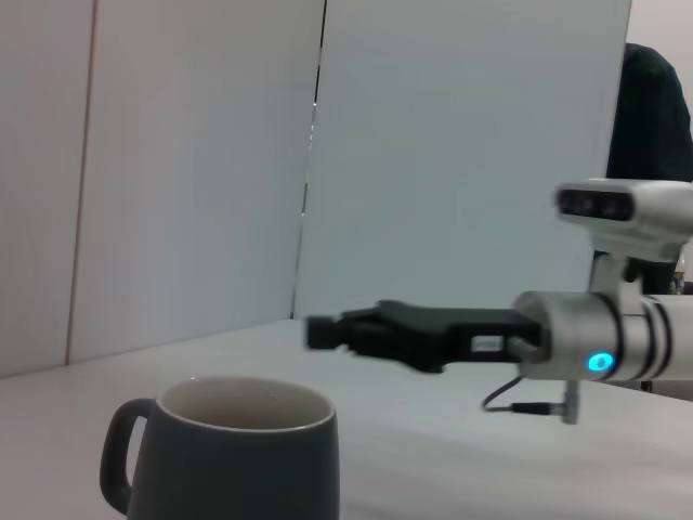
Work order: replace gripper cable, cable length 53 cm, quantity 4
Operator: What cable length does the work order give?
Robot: The work order gives a cable length of 53 cm.
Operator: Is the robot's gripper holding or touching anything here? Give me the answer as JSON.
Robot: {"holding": null, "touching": null}
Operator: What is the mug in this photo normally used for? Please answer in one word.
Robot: Drinking
Operator: Would you say the spot at (535, 106) or the spot at (73, 425) is farther from the camera?
Robot: spot at (535, 106)
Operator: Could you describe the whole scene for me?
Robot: A dark grey mug with a pale interior stands on a white surface in front of plain white panels. To the right, a slightly blurry white and silver robot arm with a black gripper and a glowing blue light reaches in from the side. Something dark, like clothing, is visible behind the arm at the right edge.
Operator: In three-dimensional space, how far apart are the grey cup at (237, 455) and the spot at (123, 30), in inches?
Robot: 19.8
Operator: How much more distant from the viewpoint is the spot at (408, 275) than the grey cup at (237, 455), in inches?
Robot: 27.8
